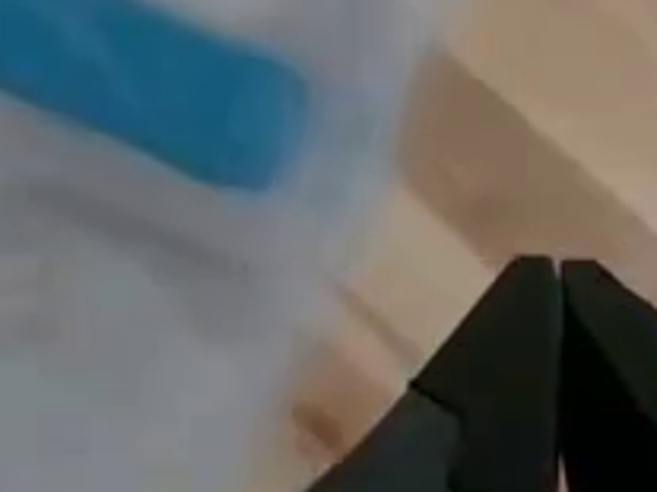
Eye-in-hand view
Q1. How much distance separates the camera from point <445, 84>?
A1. About 33.4 cm

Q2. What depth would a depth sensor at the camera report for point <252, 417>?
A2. About 36.2 cm

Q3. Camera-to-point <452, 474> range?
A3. About 6.4 cm

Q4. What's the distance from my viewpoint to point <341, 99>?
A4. About 34.0 cm

